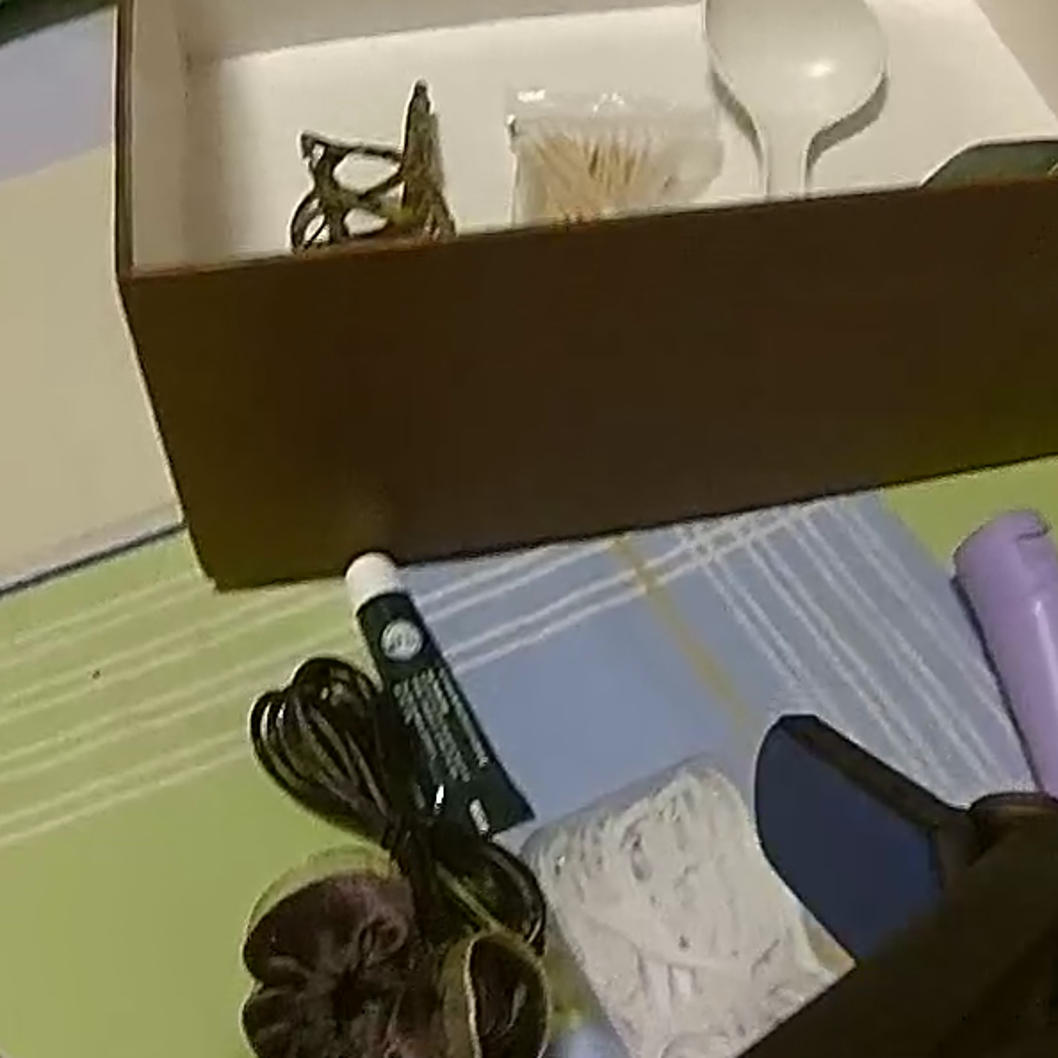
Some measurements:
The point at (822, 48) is two centimetres above the tabletop.
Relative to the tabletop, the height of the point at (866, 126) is zero centimetres.
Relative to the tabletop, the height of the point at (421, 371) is eight centimetres.
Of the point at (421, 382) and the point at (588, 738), the point at (421, 382) is higher.
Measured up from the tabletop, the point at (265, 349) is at nine centimetres.
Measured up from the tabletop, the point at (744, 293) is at nine centimetres.
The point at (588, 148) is two centimetres above the tabletop.
